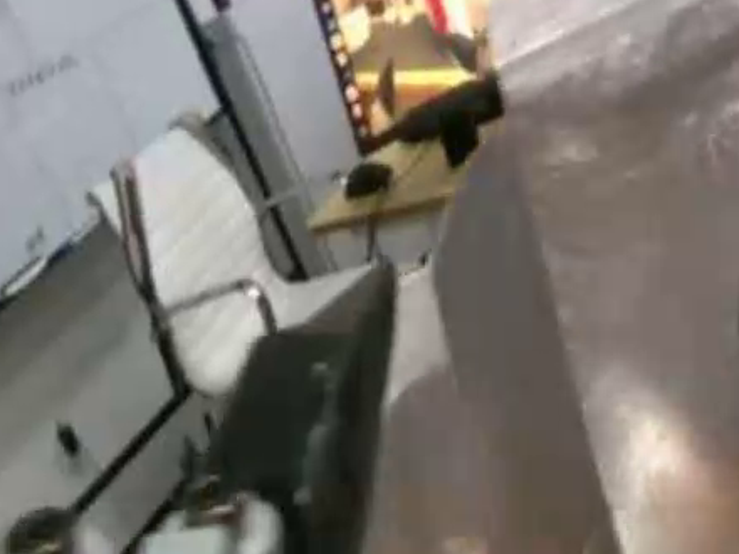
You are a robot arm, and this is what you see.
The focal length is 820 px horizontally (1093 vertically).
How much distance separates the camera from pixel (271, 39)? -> 3.4 m
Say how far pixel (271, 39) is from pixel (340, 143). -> 0.4 m
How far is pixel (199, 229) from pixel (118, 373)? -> 0.7 m
